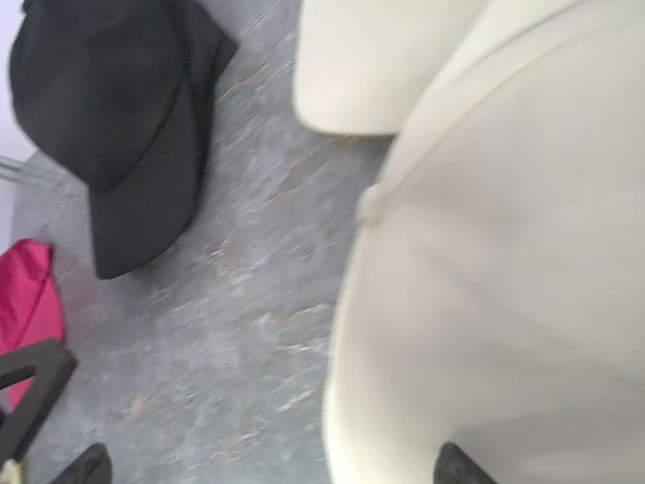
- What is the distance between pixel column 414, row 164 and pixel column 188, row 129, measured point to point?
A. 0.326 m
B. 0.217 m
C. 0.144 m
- B. 0.217 m
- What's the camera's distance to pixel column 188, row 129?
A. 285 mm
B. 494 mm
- A. 285 mm
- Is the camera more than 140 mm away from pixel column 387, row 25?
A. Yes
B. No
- A. Yes
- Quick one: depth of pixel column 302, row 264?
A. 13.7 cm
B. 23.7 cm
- B. 23.7 cm
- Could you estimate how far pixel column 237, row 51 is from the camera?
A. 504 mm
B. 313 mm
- B. 313 mm
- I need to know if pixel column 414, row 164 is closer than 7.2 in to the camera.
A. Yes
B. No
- A. Yes
